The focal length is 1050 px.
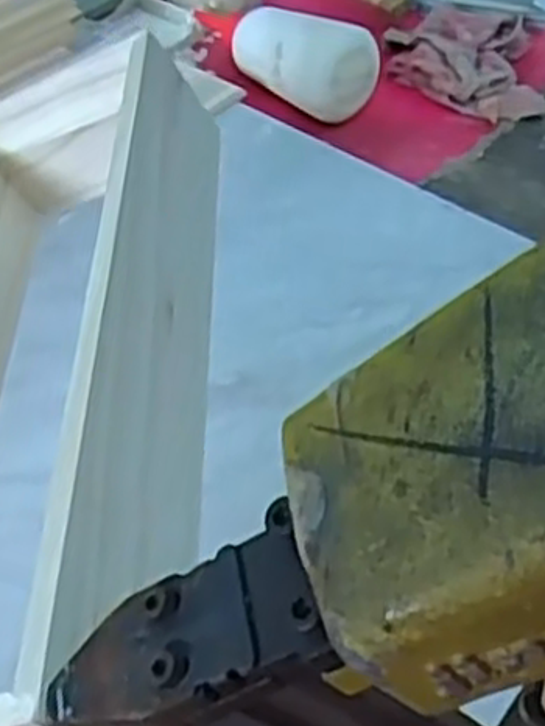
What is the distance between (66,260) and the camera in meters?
0.568

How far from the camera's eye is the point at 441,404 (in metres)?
0.179

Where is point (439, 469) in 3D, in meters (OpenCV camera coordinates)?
(0.027, 0.017, 0.174)

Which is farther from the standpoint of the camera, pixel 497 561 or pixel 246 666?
pixel 246 666

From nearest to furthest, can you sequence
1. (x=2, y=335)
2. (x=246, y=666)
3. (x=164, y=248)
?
(x=246, y=666) → (x=164, y=248) → (x=2, y=335)

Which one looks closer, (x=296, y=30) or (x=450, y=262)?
(x=450, y=262)

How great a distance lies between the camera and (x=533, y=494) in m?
0.163

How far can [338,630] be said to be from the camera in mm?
177

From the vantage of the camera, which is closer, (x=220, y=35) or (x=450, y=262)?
(x=450, y=262)

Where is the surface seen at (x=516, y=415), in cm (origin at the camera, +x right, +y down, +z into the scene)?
(3.9, 0.8, 16.9)

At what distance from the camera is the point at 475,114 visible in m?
0.708

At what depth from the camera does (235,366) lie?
0.525 meters

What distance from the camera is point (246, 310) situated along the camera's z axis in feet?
1.808

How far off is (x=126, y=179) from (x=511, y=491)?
0.212 meters

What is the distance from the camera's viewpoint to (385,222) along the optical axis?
60.1 cm

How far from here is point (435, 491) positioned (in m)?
0.173

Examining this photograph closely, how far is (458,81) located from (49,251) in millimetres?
306

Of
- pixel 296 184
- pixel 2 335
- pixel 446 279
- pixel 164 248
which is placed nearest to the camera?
pixel 164 248

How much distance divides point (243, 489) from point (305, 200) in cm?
20.4

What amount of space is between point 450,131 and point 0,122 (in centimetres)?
35.5

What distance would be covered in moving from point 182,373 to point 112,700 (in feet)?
0.451

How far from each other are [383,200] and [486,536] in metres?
0.468

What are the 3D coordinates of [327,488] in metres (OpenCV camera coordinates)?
(0.010, 0.022, 0.187)
